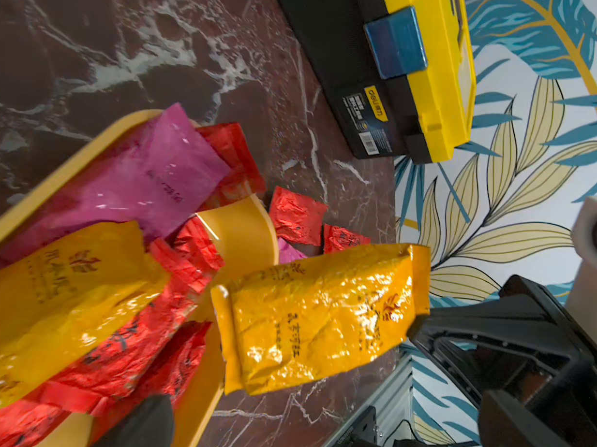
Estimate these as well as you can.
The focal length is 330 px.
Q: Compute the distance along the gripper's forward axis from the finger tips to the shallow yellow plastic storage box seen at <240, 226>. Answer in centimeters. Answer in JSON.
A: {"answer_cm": 19.4}
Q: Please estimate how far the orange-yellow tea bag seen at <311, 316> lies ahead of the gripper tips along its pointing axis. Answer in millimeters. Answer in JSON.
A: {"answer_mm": 56}
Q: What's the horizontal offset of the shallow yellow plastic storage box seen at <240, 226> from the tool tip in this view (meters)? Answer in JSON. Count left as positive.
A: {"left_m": 0.075}
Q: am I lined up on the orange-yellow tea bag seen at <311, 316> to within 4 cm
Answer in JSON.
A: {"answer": true}
